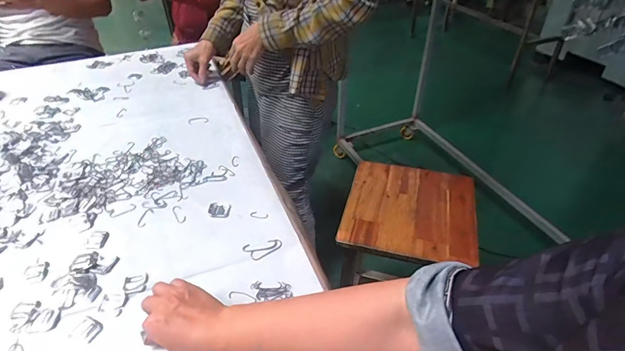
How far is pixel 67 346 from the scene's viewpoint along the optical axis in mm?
473

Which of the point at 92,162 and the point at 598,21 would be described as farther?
the point at 598,21

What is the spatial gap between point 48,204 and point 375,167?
73.0 cm

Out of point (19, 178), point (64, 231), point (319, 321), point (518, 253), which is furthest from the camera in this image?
point (518, 253)

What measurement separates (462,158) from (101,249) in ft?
5.602

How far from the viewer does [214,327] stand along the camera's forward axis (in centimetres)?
40.7

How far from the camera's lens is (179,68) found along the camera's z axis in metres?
1.102

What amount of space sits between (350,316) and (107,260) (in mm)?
412

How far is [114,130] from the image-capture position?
0.864 meters

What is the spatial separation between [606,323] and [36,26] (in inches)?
65.16

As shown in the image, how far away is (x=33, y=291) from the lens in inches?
21.02

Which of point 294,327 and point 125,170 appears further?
point 125,170

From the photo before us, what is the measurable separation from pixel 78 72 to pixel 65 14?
0.346 m

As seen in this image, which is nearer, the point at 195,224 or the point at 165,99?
the point at 195,224

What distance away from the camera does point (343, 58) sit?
104.6cm

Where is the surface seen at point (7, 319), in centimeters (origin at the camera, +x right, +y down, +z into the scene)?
(-40.8, 19.2, 50.1)

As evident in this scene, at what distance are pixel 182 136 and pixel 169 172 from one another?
0.423 ft

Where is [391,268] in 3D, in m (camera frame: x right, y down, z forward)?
(0.279, 0.328, 1.324)

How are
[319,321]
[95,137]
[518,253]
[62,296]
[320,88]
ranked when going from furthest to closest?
1. [518,253]
2. [320,88]
3. [95,137]
4. [62,296]
5. [319,321]

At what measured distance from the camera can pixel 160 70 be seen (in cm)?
110.9

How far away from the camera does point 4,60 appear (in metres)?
1.277

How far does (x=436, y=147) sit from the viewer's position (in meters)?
2.013

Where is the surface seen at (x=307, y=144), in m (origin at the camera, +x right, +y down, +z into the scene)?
(-0.014, -0.091, 1.089)
